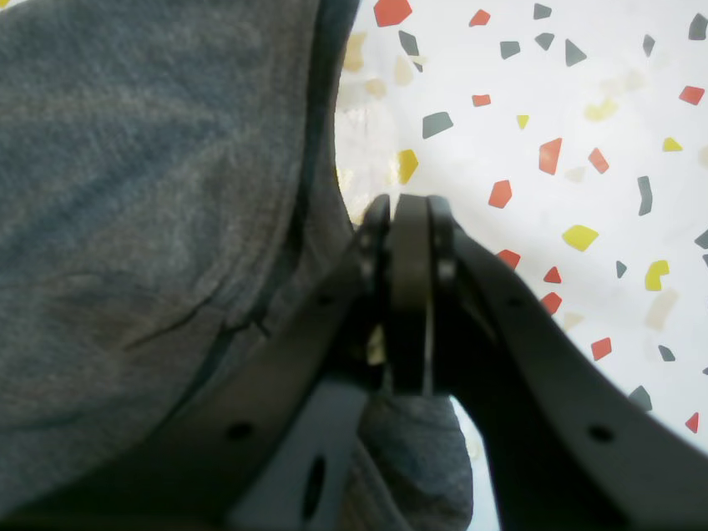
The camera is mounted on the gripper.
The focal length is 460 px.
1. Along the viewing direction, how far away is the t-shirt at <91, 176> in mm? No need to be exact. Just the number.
166
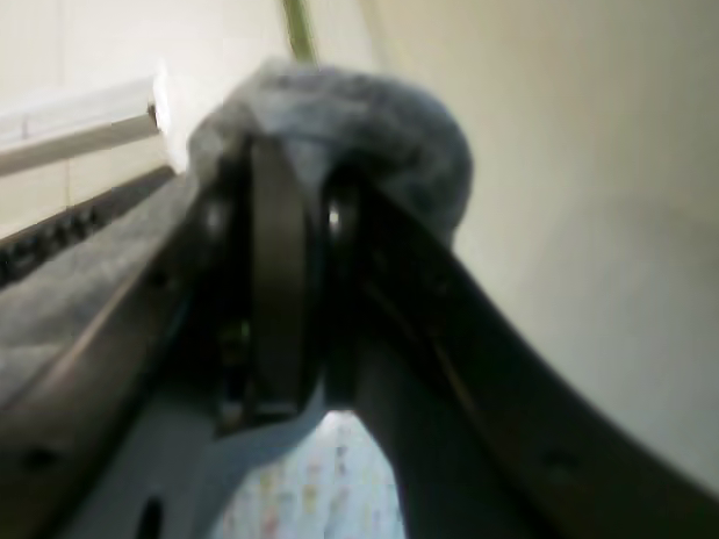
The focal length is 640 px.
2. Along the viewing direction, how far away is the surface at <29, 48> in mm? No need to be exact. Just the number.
612
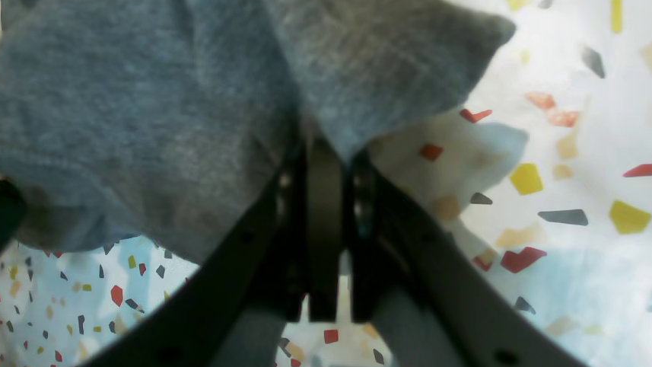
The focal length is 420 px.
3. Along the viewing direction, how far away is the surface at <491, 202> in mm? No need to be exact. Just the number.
169
